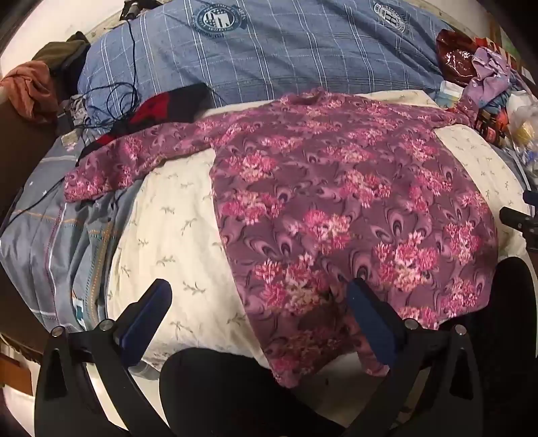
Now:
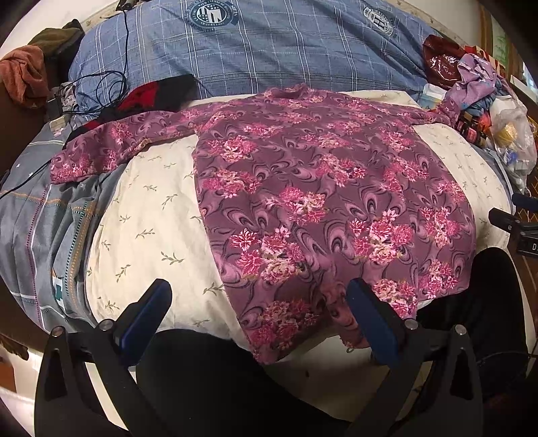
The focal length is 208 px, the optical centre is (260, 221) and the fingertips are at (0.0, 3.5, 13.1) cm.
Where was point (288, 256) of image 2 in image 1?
[312, 286]
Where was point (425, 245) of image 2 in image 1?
[449, 265]
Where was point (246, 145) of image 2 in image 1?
[266, 162]
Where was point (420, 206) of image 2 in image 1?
[445, 223]
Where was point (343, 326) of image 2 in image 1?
[364, 355]
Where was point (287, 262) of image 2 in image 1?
[312, 292]
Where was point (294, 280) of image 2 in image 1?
[318, 309]
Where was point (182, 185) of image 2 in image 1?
[200, 208]
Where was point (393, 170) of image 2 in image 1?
[418, 185]
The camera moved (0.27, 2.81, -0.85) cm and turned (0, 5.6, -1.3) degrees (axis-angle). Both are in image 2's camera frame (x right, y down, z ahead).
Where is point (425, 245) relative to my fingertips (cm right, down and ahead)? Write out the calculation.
In image 1: (449, 265)
Lens distortion: too large to triangulate
Depth by eye ≈ 19.3 cm
Right of the camera ≈ 20.2 cm
Down from the camera ≈ 3.0 cm
From the fingertips = (right, down, depth) − fingertips = (20.2, 3.0, 19.3) − (0.0, 3.5, 13.1) = (20.2, -0.5, 6.2) cm
Would the fingertips close on that exact spot? no
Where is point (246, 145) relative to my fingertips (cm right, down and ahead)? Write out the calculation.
In image 1: (266, 162)
Lens distortion: too large to triangulate
Depth by eye ≈ 28.7 cm
Right of the camera ≈ -2.0 cm
Down from the camera ≈ -11.0 cm
From the fingertips = (right, down, depth) − fingertips = (-2.0, -11.0, 28.7) − (0.0, 3.5, 13.1) = (-2.0, -14.5, 15.6) cm
Would the fingertips close on that exact spot? no
